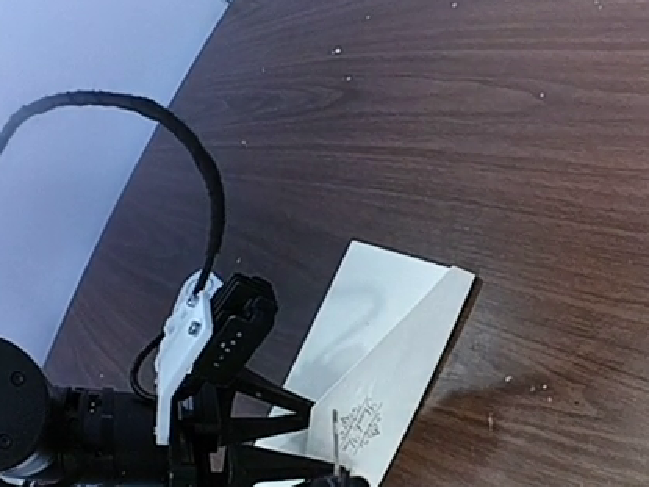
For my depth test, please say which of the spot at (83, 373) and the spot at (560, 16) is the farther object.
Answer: the spot at (83, 373)
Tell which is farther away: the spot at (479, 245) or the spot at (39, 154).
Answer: the spot at (39, 154)
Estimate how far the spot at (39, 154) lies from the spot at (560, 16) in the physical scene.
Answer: 70.7 cm
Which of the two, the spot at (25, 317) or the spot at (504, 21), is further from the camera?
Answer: the spot at (25, 317)
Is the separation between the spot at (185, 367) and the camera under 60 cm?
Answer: yes
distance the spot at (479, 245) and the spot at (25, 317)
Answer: 69.8 cm
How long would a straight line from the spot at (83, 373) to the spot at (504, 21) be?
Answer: 60.4 cm
